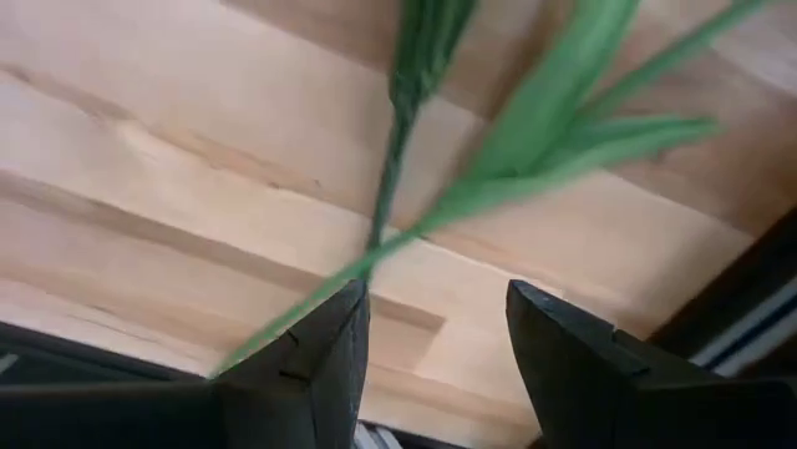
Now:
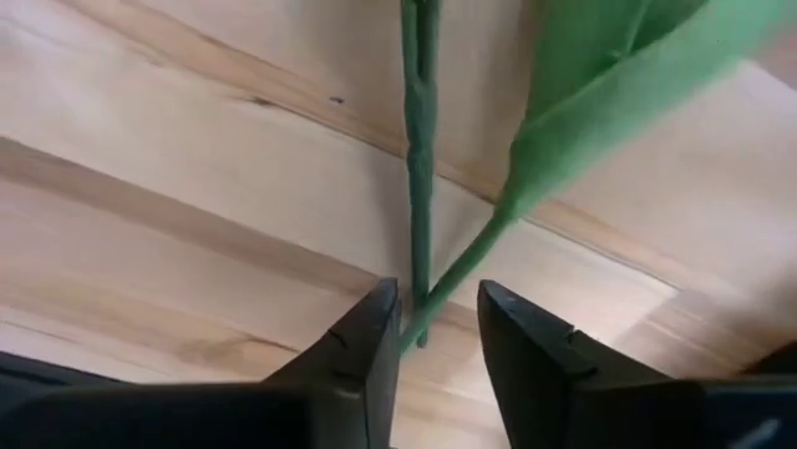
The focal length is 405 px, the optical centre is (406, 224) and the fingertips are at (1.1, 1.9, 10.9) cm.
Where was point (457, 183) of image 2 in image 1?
[395, 228]
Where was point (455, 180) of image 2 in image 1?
[392, 224]
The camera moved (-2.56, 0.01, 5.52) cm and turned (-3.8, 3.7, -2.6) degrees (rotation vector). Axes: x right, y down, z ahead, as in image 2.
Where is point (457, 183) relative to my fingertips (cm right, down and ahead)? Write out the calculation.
Same point in image 1: (395, 228)
Lens distortion: small
With the camera's turn undone = (395, 228) rotated by (3.8, -3.7, 2.6) degrees = (369, 200)
Shift in x = 369 - 457 = -88 px
Pixels from centre = 369 - 406 = -37 px
Depth = (focal length * move right - pixels from centre * move ahead) / shift = (405 * (-2.56) - (-37) * 5.52) / (-88) = (-1036.8 - (-204.24)) / (-88) = -832.56 / (-88) = 9.5 cm
Right of the camera = (x - centre x) * depth / focal length = (457 - 406) * 9.5 / 405 = 1.2 cm
Down from the camera = (y - centre y) * depth / focal length = (183 - 224) * 9.5 / 405 = -1.0 cm
Offset = (right, down, depth) - fingertips = (1.2, -1.0, 9.5) - (1.1, 1.9, 10.9) = (0.1, -2.9, -1.4) cm
Is that point where the fingertips would close? no
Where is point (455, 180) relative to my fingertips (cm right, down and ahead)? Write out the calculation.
Same point in image 1: (392, 224)
Lens distortion: small
With the camera's turn undone = (392, 224) rotated by (3.8, -3.7, 2.6) degrees = (366, 196)
Shift in x = 366 - 455 = -89 px
Pixels from centre = 366 - 406 = -40 px
Depth = (focal length * move right - pixels from centre * move ahead) / shift = (405 * (-2.56) - (-40) * 5.52) / (-89) = (-1036.8 - (-220.8)) / (-89) = -816 / (-89) = 9.2 cm
Right of the camera = (x - centre x) * depth / focal length = (455 - 406) * 9.2 / 405 = 1.1 cm
Down from the camera = (y - centre y) * depth / focal length = (180 - 224) * 9.2 / 405 = -1.0 cm
Offset = (right, down, depth) - fingertips = (1.1, -1.0, 9.2) - (1.1, 1.9, 10.9) = (0.0, -2.9, -1.7) cm
Is that point where the fingertips would close? no
